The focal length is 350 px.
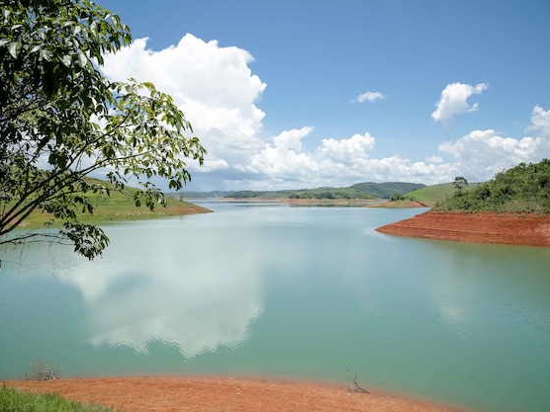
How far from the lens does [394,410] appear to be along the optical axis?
787 cm

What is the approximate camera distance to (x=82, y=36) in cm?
280

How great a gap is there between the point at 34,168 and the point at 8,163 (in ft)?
0.98

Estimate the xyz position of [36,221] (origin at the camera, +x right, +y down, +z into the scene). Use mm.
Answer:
(-33329, 2221, 50436)

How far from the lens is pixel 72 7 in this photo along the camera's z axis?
3.51 m

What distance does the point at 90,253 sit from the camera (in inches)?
205

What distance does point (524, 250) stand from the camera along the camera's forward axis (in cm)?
3152

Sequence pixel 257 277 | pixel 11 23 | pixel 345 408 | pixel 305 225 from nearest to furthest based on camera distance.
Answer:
pixel 11 23
pixel 345 408
pixel 257 277
pixel 305 225

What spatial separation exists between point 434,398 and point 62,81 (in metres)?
9.84

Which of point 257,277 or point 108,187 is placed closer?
point 108,187

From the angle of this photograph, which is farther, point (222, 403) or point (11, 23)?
point (222, 403)

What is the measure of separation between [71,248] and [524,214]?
44436 millimetres

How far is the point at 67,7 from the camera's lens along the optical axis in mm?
3485

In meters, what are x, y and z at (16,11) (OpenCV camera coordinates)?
(-2.18, -1.65, 3.06)

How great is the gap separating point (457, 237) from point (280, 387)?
3597 centimetres

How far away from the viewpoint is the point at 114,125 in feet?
15.0

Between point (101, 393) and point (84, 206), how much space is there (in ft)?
17.8

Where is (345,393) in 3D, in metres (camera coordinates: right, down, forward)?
(1.75, 4.64, 8.71)

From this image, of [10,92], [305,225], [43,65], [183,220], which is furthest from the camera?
[183,220]

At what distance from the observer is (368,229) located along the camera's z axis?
50763 millimetres

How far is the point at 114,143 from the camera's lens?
4.78 m

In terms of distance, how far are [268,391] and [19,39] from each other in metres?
8.64
